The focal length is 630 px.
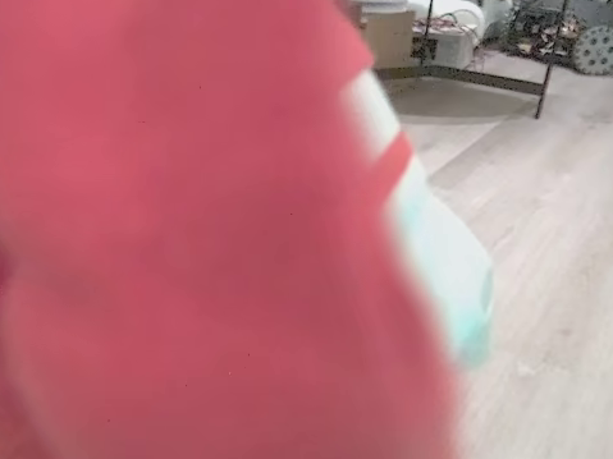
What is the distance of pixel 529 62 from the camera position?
3262 mm

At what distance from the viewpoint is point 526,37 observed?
133.18 inches

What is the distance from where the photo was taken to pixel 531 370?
1.023m

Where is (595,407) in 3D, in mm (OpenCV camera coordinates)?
(425, 264, 956)

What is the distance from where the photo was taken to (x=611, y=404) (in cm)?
96.4

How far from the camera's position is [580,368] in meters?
1.038

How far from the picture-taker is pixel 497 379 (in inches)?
39.19

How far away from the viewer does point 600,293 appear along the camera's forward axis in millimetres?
1263

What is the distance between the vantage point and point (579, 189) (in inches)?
68.92

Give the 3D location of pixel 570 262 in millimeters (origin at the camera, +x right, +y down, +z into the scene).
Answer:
(548, 72, 1368)

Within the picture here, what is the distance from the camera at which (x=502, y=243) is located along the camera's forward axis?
1.428 m
